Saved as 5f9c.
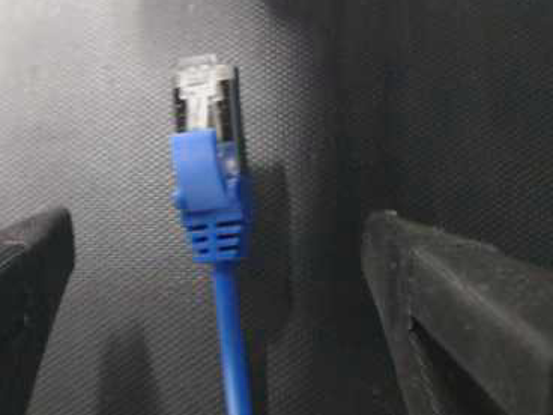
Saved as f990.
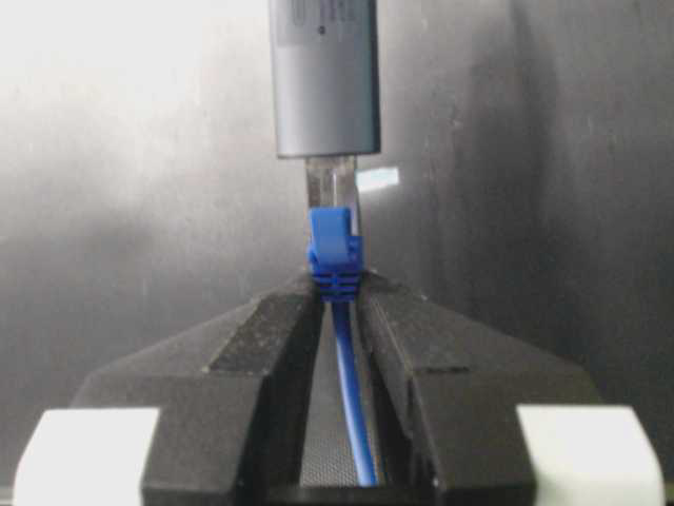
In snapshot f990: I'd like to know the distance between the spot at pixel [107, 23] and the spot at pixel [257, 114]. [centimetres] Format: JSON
{"value_cm": 7.3}
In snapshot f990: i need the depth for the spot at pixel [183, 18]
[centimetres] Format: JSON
{"value_cm": 26.2}
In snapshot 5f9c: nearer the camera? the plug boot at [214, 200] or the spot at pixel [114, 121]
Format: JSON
{"value": "plug boot at [214, 200]"}
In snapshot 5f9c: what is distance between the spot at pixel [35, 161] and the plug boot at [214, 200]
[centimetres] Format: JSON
{"value_cm": 5.0}
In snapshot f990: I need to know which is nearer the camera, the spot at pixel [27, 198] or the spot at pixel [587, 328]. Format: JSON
{"value": "spot at pixel [587, 328]"}
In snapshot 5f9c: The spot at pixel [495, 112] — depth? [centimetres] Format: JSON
{"value_cm": 20.4}
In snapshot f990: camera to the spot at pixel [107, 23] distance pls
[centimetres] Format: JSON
{"value_cm": 26.7}
